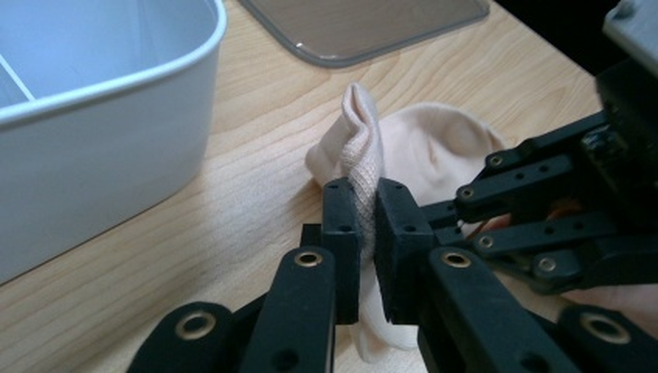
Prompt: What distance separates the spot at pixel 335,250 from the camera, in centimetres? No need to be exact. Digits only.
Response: 8

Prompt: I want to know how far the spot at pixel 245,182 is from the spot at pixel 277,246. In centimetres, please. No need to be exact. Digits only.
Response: 4

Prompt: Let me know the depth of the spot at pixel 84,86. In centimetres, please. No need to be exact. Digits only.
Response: 16

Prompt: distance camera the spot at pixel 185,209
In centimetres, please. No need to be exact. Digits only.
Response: 15

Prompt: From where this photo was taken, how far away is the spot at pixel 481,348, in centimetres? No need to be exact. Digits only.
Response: 5

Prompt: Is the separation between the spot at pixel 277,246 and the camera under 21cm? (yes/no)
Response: yes

